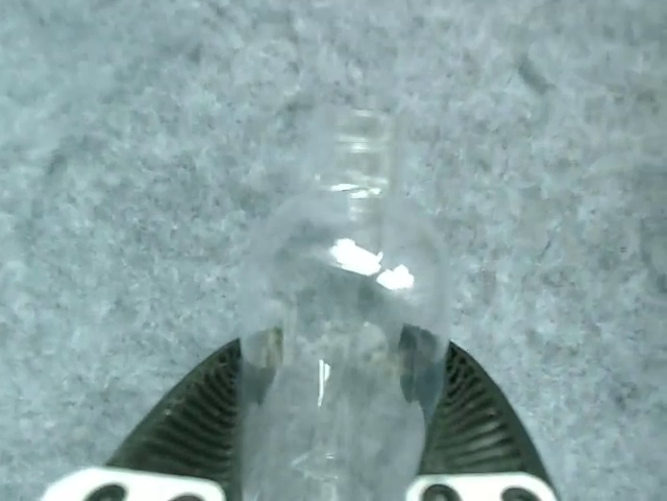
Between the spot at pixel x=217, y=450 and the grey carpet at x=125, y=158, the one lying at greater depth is the grey carpet at x=125, y=158.
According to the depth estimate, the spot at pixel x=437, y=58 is 12.5 cm from the camera.
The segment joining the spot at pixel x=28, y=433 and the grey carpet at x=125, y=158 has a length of 7.4 cm.
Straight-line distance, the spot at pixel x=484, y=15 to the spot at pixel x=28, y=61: 11.7 cm.
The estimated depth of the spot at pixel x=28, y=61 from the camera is 11.7 cm.
